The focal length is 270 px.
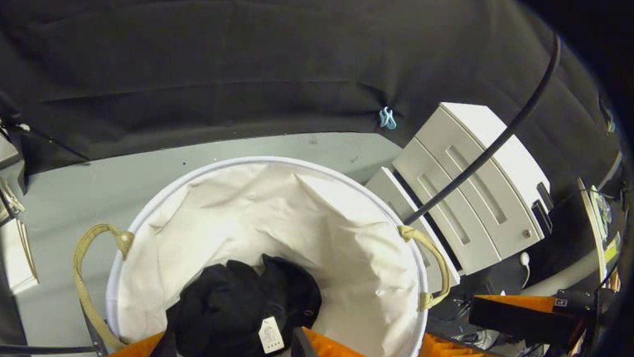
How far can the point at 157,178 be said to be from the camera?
0.728m

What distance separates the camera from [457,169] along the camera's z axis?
1.883ft

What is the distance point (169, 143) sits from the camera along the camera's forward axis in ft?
2.662

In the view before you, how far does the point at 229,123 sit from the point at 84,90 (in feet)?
1.676

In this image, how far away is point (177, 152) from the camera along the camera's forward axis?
2.691ft

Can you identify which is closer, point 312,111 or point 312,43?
point 312,43

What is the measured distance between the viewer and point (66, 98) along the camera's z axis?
18.68 inches

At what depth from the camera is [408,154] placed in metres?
0.697

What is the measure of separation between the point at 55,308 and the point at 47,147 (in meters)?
0.593

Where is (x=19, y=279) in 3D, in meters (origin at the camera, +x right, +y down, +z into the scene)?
(-0.783, 0.282, 0.315)

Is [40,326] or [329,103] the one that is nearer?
[40,326]

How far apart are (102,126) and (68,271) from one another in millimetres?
528

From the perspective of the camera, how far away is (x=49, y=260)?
413mm

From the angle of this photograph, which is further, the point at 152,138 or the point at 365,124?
the point at 365,124

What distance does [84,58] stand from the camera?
0.423 meters

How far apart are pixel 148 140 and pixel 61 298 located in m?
0.641

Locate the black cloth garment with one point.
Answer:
(242, 313)

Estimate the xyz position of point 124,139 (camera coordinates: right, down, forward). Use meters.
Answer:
(-0.616, -0.179, 0.706)
